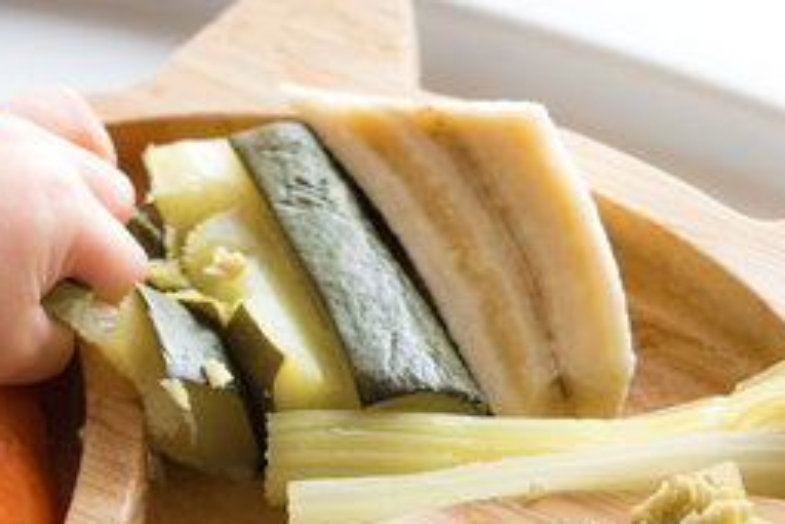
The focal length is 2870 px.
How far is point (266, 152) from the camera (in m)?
0.522
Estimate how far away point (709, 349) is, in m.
0.529
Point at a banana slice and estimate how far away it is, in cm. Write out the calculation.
Pixel: (494, 241)
Edge pixels: (383, 97), (620, 405)
Size in pixels = √((620 − 383)² + (405 − 97)²) = 389 px
Real size ≈ 6.9 cm
Distance = focal length × real size ÷ size in pixels = 2870 × 6.9 ÷ 389 = 50.9 cm
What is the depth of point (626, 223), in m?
0.534
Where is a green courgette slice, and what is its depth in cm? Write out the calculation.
Pixel: (355, 275)
Edge pixels: (260, 127), (441, 408)
Size in pixels = √((441 − 260)² + (408 − 127)²) = 334 px
Real size ≈ 5.9 cm
Distance = focal length × real size ÷ size in pixels = 2870 × 5.9 ÷ 334 = 50.7 cm
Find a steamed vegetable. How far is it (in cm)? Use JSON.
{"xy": [457, 442], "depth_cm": 49.5}
